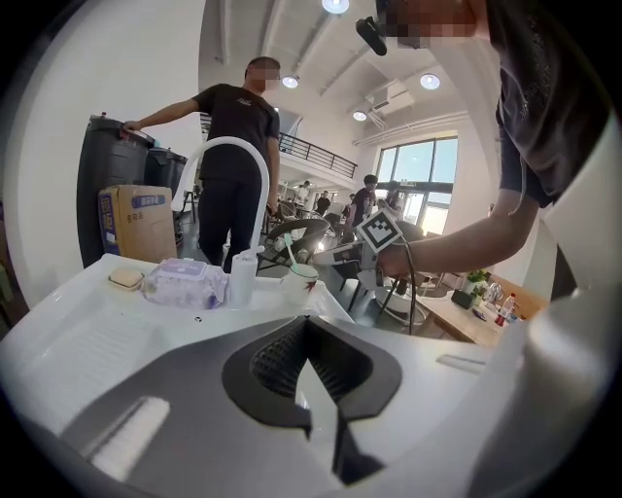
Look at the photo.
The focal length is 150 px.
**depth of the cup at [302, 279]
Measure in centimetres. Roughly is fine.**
34 cm

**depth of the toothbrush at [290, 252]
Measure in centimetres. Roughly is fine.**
39 cm

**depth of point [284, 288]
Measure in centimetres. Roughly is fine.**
36 cm

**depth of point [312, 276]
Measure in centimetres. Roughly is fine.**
35 cm

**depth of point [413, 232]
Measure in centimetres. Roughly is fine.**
90 cm

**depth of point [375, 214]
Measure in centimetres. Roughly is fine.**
26 cm

